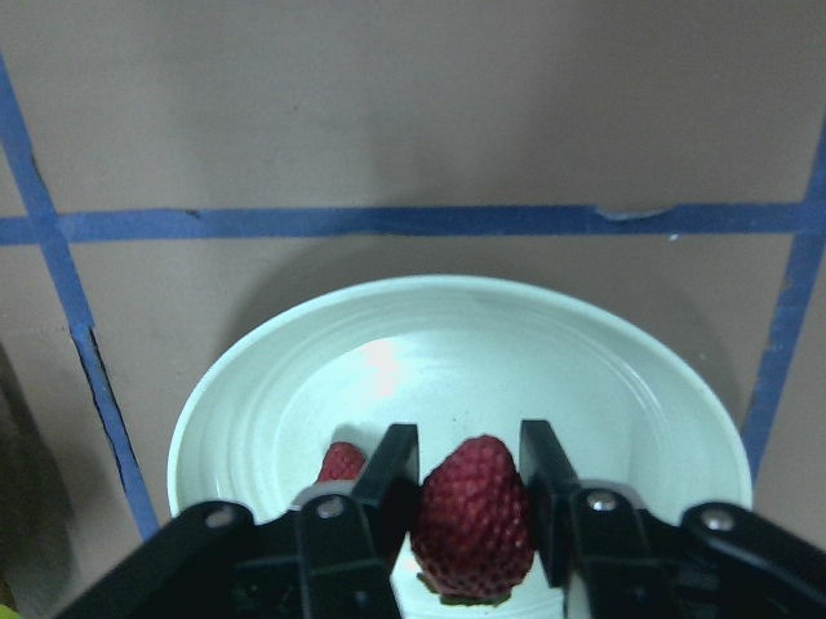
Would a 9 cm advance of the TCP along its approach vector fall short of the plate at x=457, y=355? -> No
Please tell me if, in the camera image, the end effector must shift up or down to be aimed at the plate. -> The gripper should go up.
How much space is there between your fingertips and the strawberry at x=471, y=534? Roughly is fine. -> Estimated at 4 cm.
